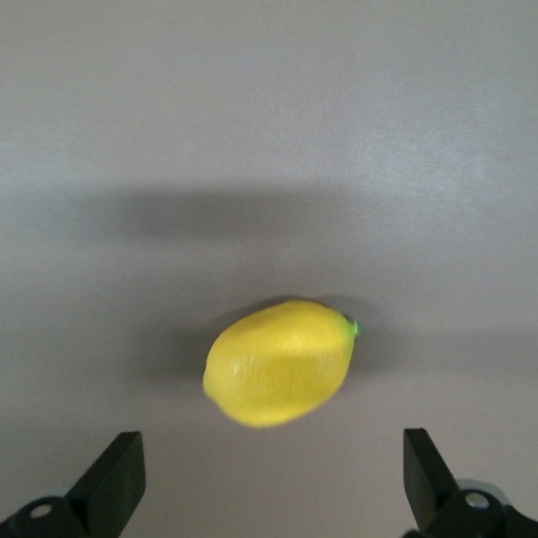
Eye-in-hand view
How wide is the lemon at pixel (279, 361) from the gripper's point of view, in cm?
6.4 cm
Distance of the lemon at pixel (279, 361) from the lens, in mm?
235 mm
